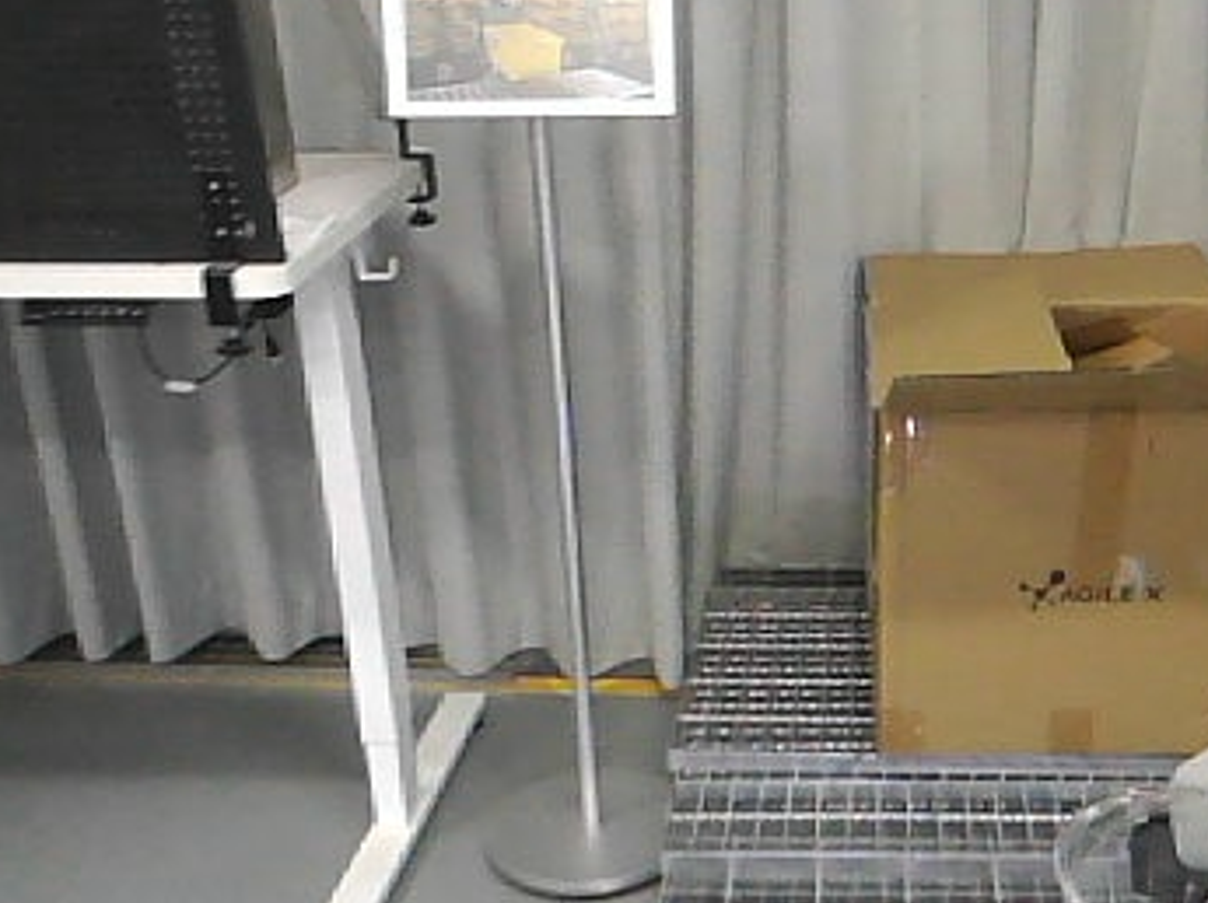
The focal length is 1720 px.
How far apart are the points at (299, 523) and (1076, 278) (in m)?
1.242
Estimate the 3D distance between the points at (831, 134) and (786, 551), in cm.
70.2
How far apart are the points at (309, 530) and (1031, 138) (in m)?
1.246
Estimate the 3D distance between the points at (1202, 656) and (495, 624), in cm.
119.0
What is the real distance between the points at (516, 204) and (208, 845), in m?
0.969
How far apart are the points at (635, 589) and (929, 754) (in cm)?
72.4
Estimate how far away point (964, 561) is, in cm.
200.5
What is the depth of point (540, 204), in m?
2.314
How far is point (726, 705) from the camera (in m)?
2.283
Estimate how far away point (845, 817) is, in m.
2.111
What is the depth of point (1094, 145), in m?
2.463
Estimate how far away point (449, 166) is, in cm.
240.0
